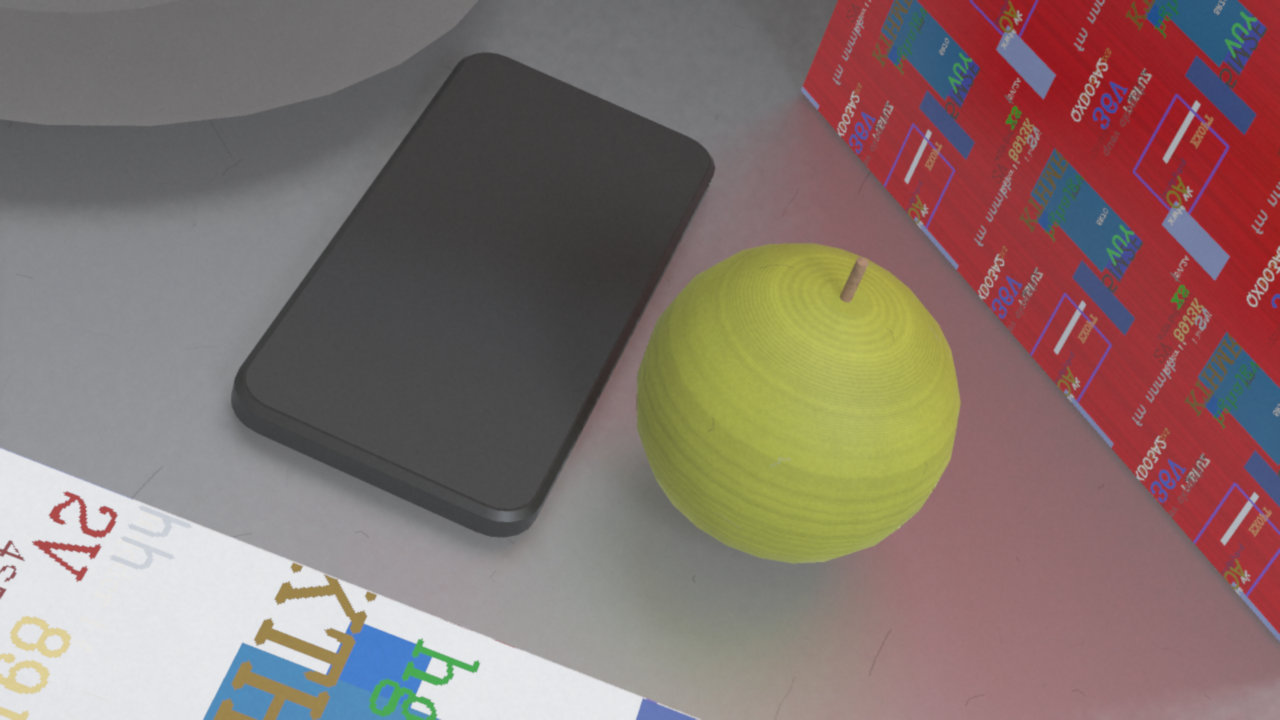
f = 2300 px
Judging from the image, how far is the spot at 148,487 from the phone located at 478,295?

The segment joining the spot at 148,487 and the phone located at 478,295 has a length of 0.09 metres.

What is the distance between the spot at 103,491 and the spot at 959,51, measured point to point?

The vector from the spot at 103,491 to the spot at 959,51 has a length of 0.34 metres.

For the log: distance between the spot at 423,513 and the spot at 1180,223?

The spot at 1180,223 lies at a distance from the spot at 423,513 of about 0.18 metres.

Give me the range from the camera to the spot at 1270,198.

From the lens, the spot at 1270,198 is about 0.48 metres away.

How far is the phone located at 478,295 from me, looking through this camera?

The phone located at 478,295 is at a depth of 0.51 metres.

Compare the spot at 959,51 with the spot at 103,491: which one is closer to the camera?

Between the spot at 103,491 and the spot at 959,51, the nearer to the camera turns out to be the spot at 103,491.

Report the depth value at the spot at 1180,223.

The estimated depth of the spot at 1180,223 from the camera is 0.51 metres.

